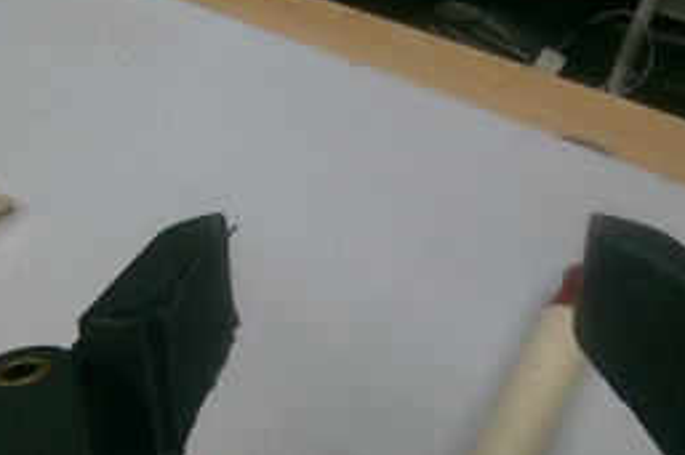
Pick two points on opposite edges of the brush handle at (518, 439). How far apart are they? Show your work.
Real size ~ 1.9 cm
Edges: (488, 424), (540, 450)
Size in the image = sqrt((540 - 488)**2 + (450 - 424)**2) = 58 px
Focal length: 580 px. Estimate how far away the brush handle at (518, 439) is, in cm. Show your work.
Depth = focal length * real size / size in the image = 580 * 1.9 / 58 = 19.0 cm
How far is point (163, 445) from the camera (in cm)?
7.2
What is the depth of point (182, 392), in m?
0.07
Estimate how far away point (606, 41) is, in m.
1.60
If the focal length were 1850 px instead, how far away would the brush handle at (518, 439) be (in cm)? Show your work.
Depth = focal length * real size / size in the image = 1850 * 1.9 / 58 = 60.6 cm
